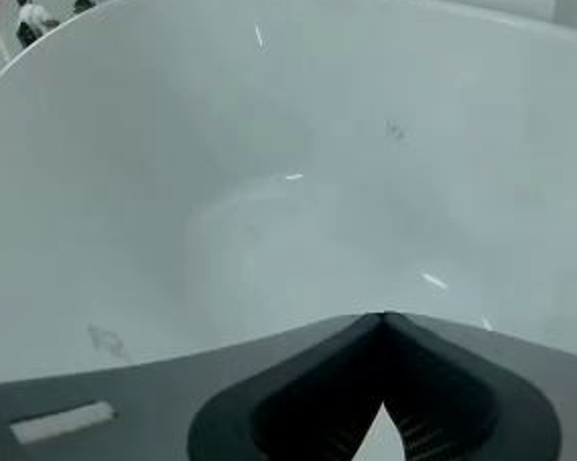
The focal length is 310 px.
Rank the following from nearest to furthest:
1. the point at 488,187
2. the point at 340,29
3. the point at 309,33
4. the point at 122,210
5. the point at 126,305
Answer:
1. the point at 488,187
2. the point at 340,29
3. the point at 309,33
4. the point at 126,305
5. the point at 122,210

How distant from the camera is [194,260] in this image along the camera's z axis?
0.740m

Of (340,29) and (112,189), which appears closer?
(340,29)

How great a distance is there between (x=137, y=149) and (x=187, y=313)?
0.434m

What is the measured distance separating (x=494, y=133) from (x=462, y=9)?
15.6 cm

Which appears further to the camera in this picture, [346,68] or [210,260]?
[210,260]

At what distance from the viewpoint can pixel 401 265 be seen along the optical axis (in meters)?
0.519

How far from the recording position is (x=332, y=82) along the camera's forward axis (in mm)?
540

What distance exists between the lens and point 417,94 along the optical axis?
0.371 metres

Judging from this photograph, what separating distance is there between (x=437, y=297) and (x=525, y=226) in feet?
0.663

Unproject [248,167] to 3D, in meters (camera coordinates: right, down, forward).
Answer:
(-0.108, -0.163, 0.824)

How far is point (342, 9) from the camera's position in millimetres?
437

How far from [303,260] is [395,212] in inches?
8.09

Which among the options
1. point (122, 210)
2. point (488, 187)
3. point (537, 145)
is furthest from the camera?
point (122, 210)

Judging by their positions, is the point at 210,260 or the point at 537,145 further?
the point at 210,260

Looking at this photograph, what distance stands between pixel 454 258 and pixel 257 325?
0.363m

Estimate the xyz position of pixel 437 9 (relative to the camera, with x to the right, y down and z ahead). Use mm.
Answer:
(169, -267, 276)

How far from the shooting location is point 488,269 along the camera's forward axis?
14.86 inches

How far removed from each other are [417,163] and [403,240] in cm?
15.4

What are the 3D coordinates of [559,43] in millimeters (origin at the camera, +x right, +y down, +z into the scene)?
(239, -163, 169)

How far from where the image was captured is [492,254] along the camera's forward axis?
1.189 feet

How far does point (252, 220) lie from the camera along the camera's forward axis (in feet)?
2.459

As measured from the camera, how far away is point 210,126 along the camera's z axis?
80.9 cm
